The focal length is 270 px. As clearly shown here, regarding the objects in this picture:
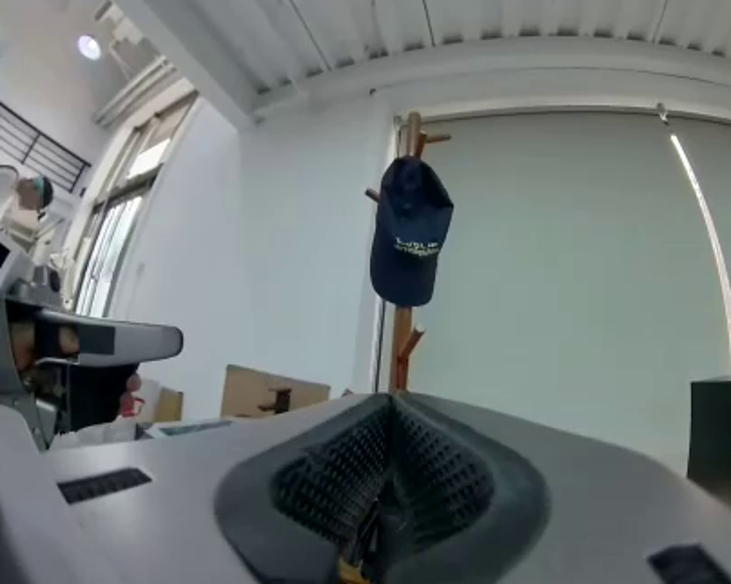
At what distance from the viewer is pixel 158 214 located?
2268 millimetres

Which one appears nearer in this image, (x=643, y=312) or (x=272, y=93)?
(x=643, y=312)

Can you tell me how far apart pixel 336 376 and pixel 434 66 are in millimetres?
1840

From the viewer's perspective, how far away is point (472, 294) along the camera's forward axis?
1.251 m

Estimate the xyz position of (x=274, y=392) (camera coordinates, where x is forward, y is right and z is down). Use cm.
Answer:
(125.7, -42.6, 47.6)

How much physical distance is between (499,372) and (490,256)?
55.2cm

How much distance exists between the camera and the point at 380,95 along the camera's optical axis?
154.5cm

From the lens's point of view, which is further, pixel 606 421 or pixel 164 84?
pixel 164 84

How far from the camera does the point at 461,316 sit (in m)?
1.249

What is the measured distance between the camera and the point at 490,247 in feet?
4.161

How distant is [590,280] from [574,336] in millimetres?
280

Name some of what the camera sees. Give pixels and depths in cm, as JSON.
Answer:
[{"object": "cap", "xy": [409, 236], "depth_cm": 49.0}]

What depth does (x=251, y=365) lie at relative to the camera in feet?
4.537

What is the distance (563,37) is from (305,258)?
6.941ft

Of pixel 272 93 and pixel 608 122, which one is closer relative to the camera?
pixel 608 122

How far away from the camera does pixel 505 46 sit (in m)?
1.167

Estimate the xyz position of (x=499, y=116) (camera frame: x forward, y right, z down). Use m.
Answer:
(1.406, 0.845, -1.100)

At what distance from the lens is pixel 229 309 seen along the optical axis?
5.060ft
